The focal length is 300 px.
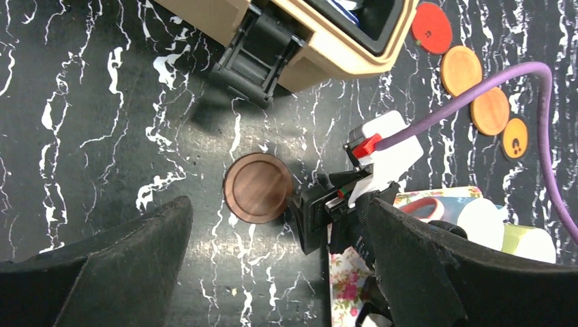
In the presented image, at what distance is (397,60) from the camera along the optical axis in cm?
45.6

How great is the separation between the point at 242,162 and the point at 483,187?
1.434 ft

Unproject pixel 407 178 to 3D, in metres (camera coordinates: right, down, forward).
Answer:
(0.195, 0.019, 0.462)

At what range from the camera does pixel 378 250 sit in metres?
0.132

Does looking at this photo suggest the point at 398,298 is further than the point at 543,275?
Yes

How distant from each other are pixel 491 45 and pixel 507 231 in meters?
0.340

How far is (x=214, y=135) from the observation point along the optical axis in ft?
1.183

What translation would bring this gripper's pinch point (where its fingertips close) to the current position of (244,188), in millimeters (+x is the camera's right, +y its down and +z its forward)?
(-47, 10, 219)

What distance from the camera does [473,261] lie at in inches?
2.72

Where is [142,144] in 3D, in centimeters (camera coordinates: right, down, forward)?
(-16.0, -2.5, 33.3)

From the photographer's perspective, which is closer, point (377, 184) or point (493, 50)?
point (377, 184)

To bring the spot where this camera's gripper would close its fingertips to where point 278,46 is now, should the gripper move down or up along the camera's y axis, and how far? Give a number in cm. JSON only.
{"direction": "up", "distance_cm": 11.4}

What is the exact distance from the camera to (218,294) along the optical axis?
36.2 centimetres

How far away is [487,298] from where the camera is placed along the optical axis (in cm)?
6.3

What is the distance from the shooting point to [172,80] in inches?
13.55

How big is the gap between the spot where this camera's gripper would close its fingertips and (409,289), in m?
0.071

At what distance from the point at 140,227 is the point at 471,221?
0.373m

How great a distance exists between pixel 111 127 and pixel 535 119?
2.381 ft

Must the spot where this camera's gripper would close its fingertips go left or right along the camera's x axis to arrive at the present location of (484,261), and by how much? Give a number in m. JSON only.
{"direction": "right", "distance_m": 0.050}

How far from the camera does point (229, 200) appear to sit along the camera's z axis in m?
0.361

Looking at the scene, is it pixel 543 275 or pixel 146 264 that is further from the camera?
pixel 146 264

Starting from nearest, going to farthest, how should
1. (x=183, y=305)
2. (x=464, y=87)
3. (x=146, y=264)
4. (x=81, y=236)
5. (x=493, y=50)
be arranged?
(x=146, y=264), (x=81, y=236), (x=183, y=305), (x=464, y=87), (x=493, y=50)

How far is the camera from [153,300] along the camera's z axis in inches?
4.11

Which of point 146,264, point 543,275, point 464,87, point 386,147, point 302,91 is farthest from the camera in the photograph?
point 464,87

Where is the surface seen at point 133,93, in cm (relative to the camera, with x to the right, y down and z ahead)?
(-16.9, -8.2, 33.0)

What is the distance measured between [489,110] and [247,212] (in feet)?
1.518

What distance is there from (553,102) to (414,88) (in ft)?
1.167
